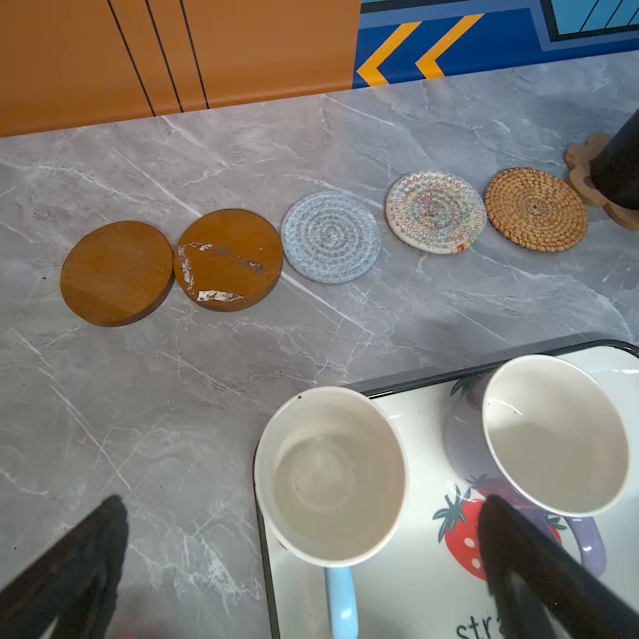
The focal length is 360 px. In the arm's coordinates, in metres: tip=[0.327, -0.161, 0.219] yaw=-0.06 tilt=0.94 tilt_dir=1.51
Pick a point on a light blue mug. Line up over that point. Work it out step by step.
Light blue mug: pixel (328, 476)
Going straight down, the gripper lands at: (299, 512)
Gap right in the image: about 0.023 m
Gap up in the image: about 0.023 m
Image right, in the arm's axes = (cos(yaw), sin(yaw)) = (cos(-0.06), sin(-0.06)) = (0.998, -0.060)
Image up, in the arm's axes = (-sin(yaw), cos(yaw)) = (0.060, 0.998)
Move = gap right * image right + gap up * image up = 0.023 * (0.998, -0.060) + 0.023 * (0.060, 0.998) = (0.024, 0.022) m
Goal = tip + move = (0.327, -0.161) + (0.024, 0.022) = (0.351, -0.139) m
Distance to move = sqrt(0.024^2 + 0.022^2) = 0.033 m
Lined up before moving (within 0.02 m)? 0.033 >= 0.02, so no
